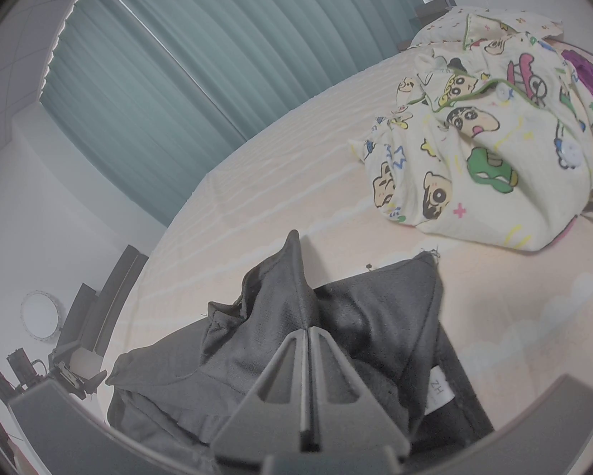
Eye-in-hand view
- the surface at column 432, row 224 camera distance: 0.109 m.
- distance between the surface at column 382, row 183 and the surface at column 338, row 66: 1.388 m.
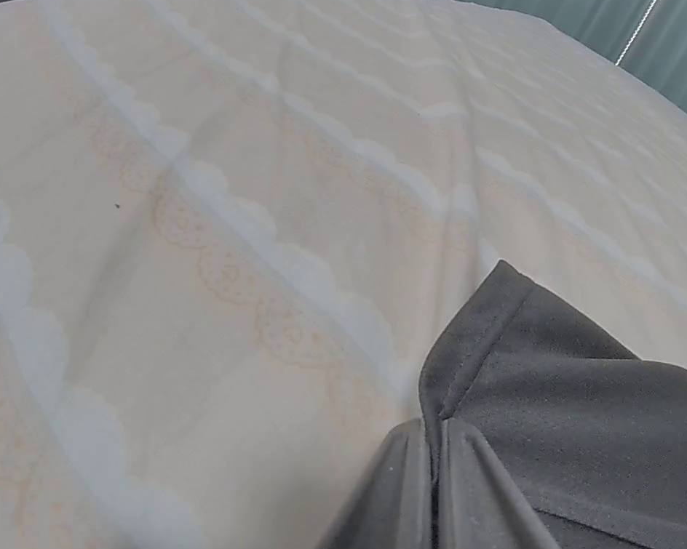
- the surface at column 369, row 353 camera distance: 0.115 m.
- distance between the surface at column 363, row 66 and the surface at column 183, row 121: 0.158 m.
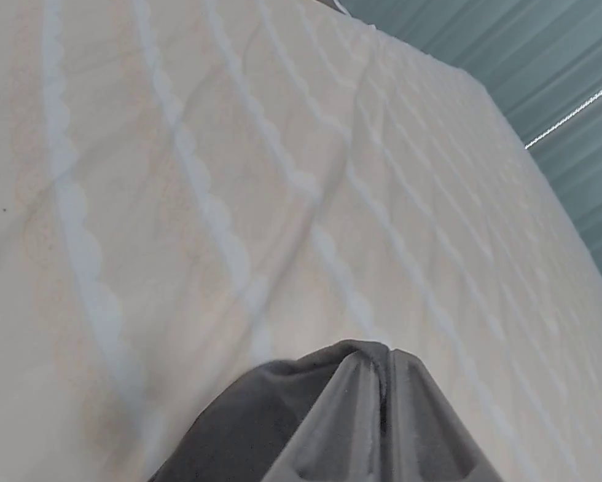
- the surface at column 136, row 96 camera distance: 0.201 m.
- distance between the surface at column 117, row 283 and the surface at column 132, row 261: 0.014 m.
